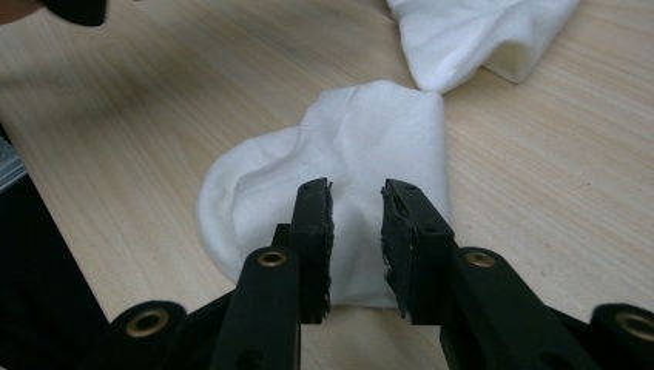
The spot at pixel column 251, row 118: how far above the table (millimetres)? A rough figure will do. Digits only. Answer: 0
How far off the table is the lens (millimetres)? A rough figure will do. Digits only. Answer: 124
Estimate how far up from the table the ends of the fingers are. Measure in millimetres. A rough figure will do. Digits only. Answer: 20
